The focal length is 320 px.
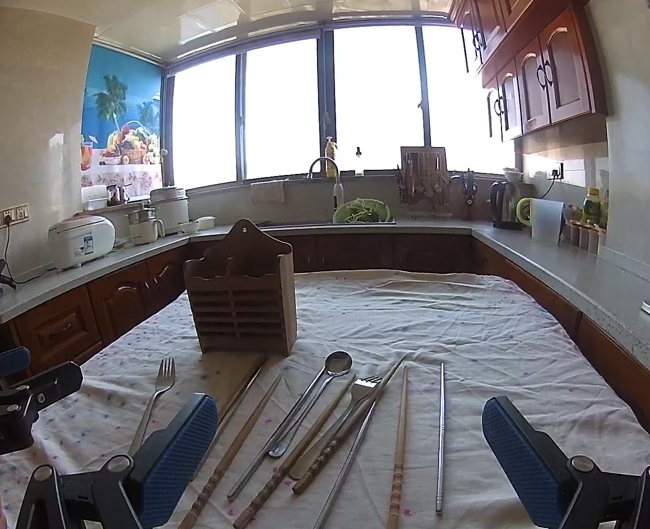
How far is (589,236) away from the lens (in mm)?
803

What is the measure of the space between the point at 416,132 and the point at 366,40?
80.9 cm

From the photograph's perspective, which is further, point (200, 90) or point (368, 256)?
point (200, 90)

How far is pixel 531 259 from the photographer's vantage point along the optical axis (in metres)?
0.687

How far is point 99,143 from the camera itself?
157.5 cm

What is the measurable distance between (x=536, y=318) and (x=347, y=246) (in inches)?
40.84

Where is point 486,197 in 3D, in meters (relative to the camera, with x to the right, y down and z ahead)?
(0.913, -0.405, 1.628)

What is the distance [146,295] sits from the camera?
127.8 centimetres

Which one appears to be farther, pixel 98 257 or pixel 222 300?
pixel 98 257

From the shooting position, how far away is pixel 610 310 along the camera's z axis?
34.5 cm

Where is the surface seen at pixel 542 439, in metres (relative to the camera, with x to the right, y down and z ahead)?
(0.059, 0.046, 0.062)

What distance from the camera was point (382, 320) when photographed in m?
0.522

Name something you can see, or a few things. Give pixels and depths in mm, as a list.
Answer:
- spoon (338, 364): 375 mm

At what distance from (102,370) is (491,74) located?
2.038m

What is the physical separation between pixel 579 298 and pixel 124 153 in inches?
98.00

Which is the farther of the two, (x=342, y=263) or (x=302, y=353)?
(x=342, y=263)

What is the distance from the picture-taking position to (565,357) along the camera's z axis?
0.327 m

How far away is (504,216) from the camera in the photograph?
1.297 metres
